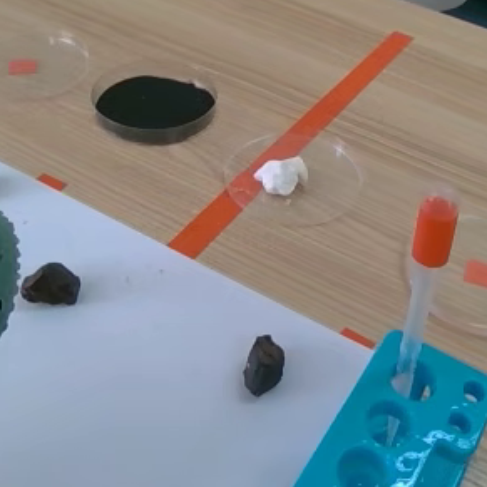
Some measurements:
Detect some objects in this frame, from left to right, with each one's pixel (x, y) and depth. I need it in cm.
dark rock: [54, 283], 33.6 cm
petri dish with black powder: [148, 101], 47.6 cm
dark rock: [265, 365], 31.4 cm
clear petri dish: [335, 183], 44.2 cm
plastic tube with orange cap: [435, 225], 20.3 cm

